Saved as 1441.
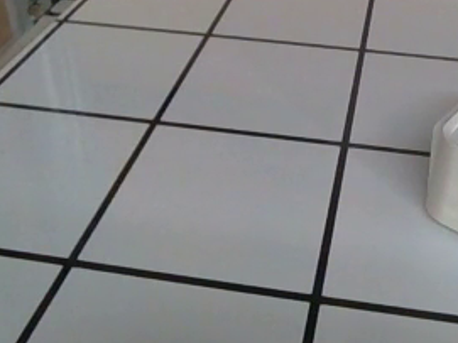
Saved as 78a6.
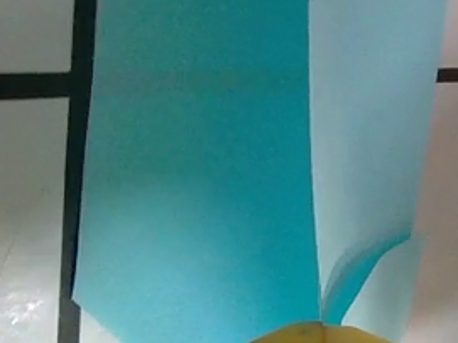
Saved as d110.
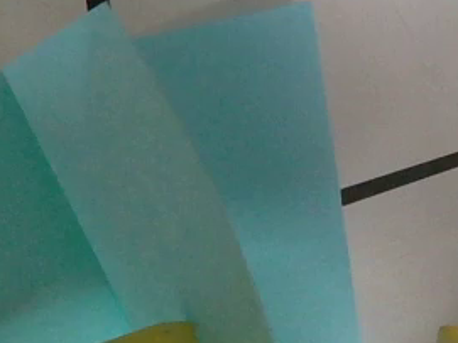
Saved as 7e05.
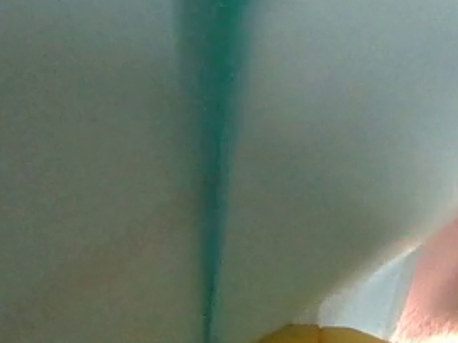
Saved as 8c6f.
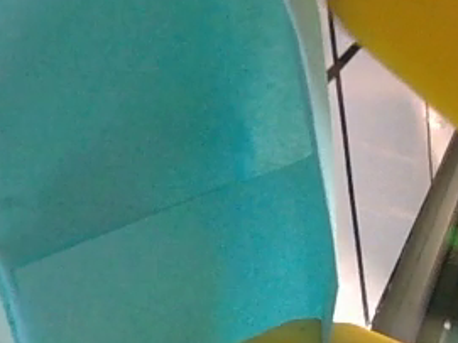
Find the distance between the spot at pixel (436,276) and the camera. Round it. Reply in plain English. It's 34 centimeters away.
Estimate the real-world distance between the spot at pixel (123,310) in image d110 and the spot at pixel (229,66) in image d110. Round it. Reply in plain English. Roughly 5 centimeters.
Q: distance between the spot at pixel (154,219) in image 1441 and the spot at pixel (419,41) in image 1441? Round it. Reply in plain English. It comes to 22 centimeters.
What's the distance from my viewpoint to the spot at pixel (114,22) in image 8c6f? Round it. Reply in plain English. Somewhere near 10 centimeters.
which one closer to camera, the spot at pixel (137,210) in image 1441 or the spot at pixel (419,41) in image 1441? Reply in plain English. The spot at pixel (137,210) in image 1441 is the nearer one.
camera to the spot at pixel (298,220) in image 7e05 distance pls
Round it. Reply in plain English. Depth: 9 centimeters.
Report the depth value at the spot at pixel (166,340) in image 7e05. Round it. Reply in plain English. About 8 centimeters from the camera.
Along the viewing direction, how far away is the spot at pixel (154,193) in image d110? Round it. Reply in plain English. Somewhere near 12 centimeters.
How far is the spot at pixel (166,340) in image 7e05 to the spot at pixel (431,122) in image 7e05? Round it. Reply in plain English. The distance is about 6 centimeters.
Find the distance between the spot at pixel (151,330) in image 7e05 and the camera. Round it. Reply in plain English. It's roughly 8 centimeters from the lens.
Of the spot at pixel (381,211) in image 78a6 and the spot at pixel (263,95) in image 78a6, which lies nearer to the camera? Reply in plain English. I'd say the spot at pixel (263,95) in image 78a6.
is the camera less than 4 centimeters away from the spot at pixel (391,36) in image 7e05 No.
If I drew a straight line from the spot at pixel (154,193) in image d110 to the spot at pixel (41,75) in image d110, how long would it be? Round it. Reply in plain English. They're about 3 centimeters apart.
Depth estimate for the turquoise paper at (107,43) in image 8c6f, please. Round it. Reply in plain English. Maybe 10 centimeters.
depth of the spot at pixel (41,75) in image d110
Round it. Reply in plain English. Somewhere near 10 centimeters.
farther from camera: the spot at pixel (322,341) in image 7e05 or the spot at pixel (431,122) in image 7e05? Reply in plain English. Farther: the spot at pixel (431,122) in image 7e05
